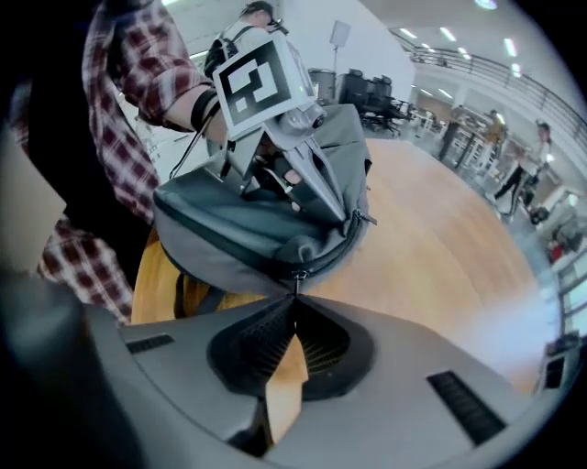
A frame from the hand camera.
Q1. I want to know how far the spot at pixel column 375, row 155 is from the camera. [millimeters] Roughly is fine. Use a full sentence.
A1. The distance between the lens and the spot at pixel column 375, row 155 is 383 millimetres.

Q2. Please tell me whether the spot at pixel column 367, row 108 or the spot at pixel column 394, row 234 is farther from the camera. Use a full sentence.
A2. Seen from the camera, of the spot at pixel column 367, row 108 and the spot at pixel column 394, row 234 the further one is the spot at pixel column 367, row 108.

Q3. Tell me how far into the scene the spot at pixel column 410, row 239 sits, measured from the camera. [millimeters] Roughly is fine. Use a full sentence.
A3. Along the camera's viewing axis, the spot at pixel column 410, row 239 is 202 millimetres out.

